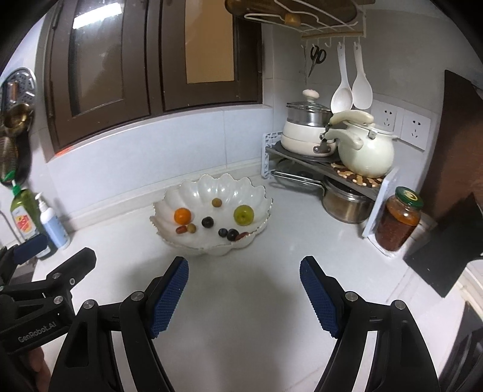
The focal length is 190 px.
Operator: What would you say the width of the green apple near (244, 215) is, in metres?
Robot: Approximately 0.048 metres.
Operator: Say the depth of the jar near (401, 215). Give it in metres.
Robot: 0.298 metres.
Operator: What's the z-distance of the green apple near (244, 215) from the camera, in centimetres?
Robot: 42.1 centimetres.
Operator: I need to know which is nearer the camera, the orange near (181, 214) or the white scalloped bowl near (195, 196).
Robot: The orange is nearer.
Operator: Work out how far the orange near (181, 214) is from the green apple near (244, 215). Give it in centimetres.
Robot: Roughly 15.0 centimetres.
